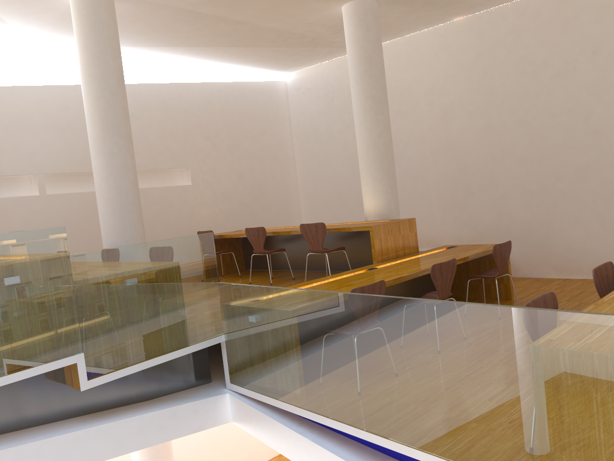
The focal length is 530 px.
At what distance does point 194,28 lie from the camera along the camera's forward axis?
21.8ft

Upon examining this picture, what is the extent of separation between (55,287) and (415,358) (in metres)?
2.08

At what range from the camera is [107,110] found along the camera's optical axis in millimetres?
5296

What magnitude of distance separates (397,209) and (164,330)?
3530mm

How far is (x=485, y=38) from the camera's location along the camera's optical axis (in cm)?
688

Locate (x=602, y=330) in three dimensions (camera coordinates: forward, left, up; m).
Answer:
(1.91, -1.06, -0.36)

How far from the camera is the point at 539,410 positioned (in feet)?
7.00

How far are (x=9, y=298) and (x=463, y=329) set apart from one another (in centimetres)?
239

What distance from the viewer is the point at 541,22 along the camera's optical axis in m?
6.37

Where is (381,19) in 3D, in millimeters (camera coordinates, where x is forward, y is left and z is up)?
(6895, -968, 2733)

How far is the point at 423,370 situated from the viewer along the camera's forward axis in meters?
2.57

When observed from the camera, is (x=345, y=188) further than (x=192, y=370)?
Yes

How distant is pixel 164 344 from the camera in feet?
11.9

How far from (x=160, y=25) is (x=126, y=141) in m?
1.87

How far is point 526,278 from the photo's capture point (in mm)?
6787

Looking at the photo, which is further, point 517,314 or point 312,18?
point 312,18

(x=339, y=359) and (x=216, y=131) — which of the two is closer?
(x=339, y=359)

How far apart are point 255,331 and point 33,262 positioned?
1.45m

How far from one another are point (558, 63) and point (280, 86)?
15.5 ft

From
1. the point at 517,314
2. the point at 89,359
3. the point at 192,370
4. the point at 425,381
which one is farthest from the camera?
the point at 192,370

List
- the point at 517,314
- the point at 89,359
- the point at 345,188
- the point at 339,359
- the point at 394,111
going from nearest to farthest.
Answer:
the point at 517,314 → the point at 339,359 → the point at 89,359 → the point at 394,111 → the point at 345,188

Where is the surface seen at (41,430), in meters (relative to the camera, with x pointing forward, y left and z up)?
(3.14, 1.56, -1.18)

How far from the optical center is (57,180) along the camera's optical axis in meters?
6.96
